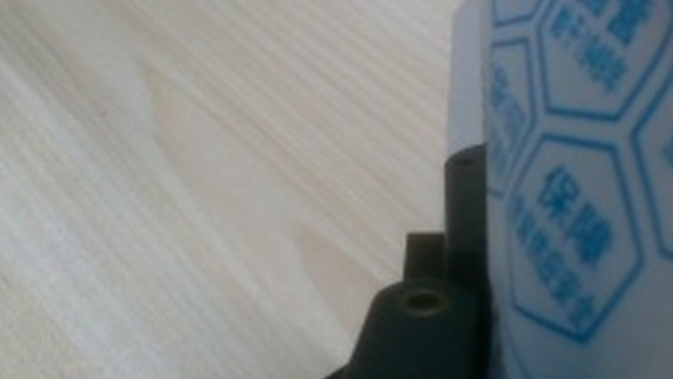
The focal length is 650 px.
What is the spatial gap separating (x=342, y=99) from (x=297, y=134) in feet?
0.091

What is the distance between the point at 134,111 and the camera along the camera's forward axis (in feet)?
0.708

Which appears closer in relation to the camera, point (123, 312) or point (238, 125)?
point (123, 312)

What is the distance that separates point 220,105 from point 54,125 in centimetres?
4.9

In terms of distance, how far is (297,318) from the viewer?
17.9cm

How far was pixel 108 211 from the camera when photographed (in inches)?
7.45

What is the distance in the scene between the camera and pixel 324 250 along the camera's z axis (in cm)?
19.6

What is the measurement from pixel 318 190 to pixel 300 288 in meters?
0.037

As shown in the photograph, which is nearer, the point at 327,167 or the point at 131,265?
the point at 131,265

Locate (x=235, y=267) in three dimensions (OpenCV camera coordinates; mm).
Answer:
(-27, 21, 186)

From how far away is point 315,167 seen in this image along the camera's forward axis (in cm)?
21.6

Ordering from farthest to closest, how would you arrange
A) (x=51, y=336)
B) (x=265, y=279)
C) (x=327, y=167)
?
(x=327, y=167) → (x=265, y=279) → (x=51, y=336)

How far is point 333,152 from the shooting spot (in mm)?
223

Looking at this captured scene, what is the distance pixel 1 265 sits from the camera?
173 millimetres

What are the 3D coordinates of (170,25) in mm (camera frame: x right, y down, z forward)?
(-60, -61, 249)

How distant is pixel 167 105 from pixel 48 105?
0.109 feet

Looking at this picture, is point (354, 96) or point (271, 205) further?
point (354, 96)

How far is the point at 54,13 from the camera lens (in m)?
0.239

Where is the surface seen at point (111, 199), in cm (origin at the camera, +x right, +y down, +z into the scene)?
(-6.1, 0.3, 19.2)

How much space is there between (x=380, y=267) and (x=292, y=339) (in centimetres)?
3.6

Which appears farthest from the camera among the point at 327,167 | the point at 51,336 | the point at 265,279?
the point at 327,167

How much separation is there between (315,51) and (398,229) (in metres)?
0.089

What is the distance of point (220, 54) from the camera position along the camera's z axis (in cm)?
24.3
